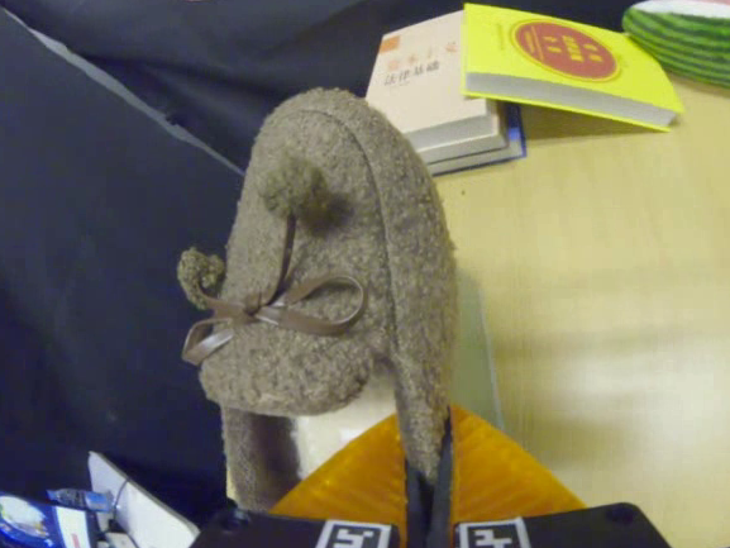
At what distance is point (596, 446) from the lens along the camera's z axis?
311 millimetres

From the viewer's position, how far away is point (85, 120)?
28.76 inches

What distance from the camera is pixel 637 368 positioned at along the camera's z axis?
0.316m

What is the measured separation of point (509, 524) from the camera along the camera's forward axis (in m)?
0.067

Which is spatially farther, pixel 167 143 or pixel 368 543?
pixel 167 143

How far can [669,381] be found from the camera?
0.291 meters

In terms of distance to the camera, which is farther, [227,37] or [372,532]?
[227,37]

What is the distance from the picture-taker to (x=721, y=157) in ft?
1.053

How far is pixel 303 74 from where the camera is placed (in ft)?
2.433

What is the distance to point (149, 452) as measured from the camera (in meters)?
0.935

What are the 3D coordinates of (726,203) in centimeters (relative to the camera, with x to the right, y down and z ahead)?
(37.5, -8.2, 30.7)

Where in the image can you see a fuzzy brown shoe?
(328,287)

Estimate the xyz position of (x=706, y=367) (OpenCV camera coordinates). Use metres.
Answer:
(0.302, 0.104, 0.272)

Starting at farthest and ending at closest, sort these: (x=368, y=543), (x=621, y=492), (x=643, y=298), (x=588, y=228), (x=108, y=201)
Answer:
(x=108, y=201) → (x=588, y=228) → (x=643, y=298) → (x=621, y=492) → (x=368, y=543)

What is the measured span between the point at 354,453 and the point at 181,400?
107.4cm

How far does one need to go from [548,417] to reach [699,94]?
49.2 centimetres

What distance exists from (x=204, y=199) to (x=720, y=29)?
1107 mm

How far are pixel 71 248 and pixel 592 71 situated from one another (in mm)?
1035
